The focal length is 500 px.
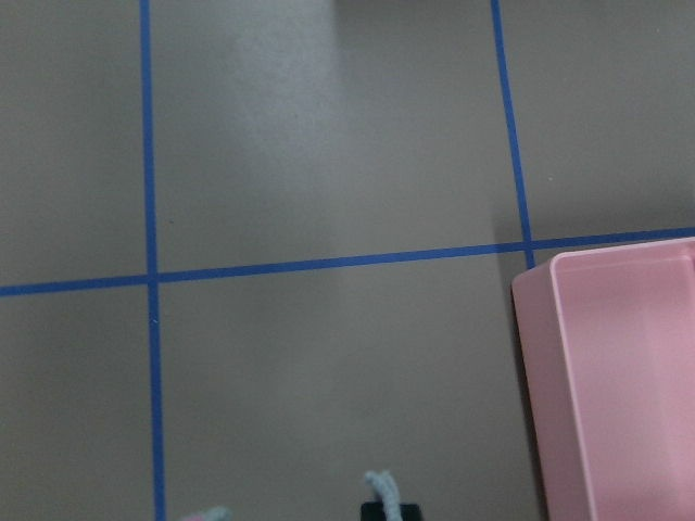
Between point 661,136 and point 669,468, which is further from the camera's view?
point 661,136

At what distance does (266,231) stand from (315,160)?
3.71 inches

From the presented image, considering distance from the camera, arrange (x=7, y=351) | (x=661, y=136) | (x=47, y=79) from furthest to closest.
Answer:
(x=661, y=136), (x=47, y=79), (x=7, y=351)

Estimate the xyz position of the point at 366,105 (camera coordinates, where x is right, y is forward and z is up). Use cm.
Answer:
(2.0, 55.6, 17.0)

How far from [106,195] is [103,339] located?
144 millimetres

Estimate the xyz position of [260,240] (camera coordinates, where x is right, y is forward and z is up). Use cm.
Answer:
(-9.2, 52.0, 1.9)

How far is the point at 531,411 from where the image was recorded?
20.71 inches

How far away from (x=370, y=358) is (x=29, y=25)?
0.499 metres

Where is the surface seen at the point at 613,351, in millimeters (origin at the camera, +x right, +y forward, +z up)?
(285, 542, -100)

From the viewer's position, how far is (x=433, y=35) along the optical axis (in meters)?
0.578

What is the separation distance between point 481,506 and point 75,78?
0.607 meters

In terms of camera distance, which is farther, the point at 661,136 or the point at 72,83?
the point at 661,136

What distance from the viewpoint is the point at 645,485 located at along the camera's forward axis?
20.65 inches

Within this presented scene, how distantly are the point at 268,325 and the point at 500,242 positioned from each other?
265 mm

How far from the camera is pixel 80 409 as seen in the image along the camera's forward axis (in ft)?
1.564

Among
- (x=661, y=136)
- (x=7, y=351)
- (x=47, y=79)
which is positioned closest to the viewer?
(x=7, y=351)

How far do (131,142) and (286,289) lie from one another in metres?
0.220

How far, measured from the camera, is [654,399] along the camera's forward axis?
538 millimetres

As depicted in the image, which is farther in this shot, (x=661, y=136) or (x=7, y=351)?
(x=661, y=136)

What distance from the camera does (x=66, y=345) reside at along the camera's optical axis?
1.586 ft

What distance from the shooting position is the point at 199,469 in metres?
0.482

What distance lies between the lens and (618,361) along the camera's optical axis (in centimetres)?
54.1

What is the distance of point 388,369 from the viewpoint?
51.7cm
